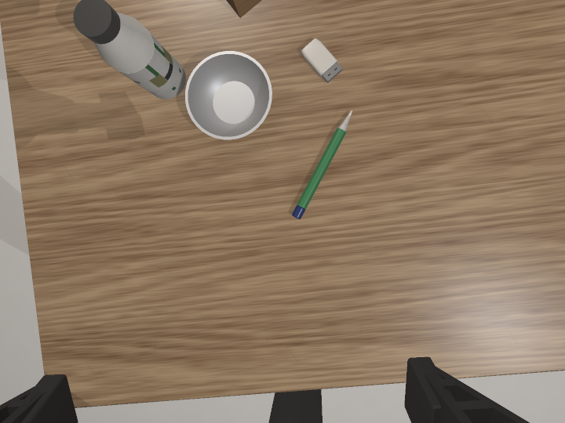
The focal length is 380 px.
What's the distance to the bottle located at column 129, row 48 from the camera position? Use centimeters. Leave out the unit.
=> 31.0
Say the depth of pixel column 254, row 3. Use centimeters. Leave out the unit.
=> 40.7
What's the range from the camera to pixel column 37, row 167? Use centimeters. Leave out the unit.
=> 43.6
